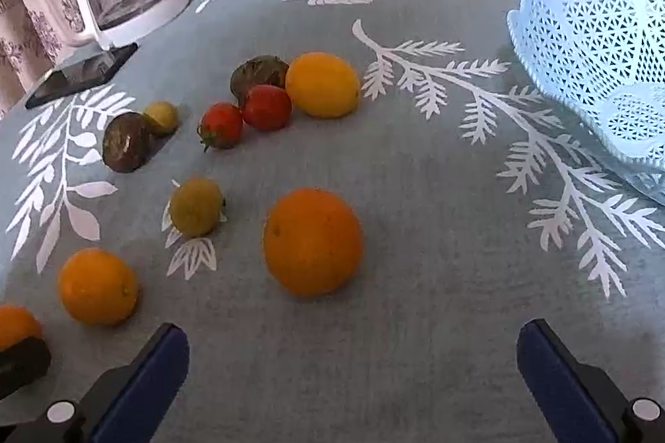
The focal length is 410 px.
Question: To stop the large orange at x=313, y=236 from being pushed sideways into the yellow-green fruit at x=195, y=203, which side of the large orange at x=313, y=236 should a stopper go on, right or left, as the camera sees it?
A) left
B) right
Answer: A

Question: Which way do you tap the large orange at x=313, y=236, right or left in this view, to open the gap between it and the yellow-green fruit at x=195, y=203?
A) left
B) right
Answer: B

